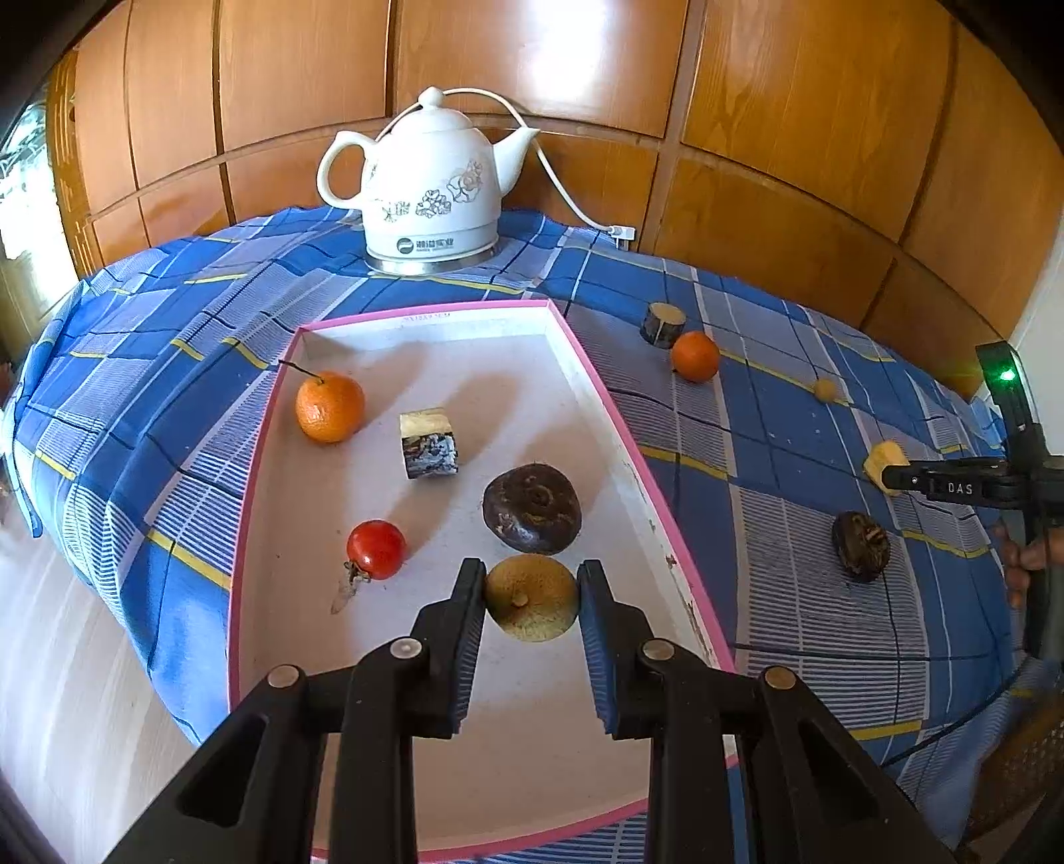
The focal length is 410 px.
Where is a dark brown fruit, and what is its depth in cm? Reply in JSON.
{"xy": [530, 505], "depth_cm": 17.1}
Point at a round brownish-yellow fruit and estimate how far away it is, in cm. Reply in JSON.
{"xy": [530, 592], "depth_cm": 10.2}
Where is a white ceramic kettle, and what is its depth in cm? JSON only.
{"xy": [433, 178], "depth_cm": 29.9}
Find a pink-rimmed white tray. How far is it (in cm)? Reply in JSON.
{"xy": [533, 772], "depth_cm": 12.3}
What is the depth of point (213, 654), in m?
0.137
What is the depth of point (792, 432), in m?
0.278
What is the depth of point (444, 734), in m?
0.061
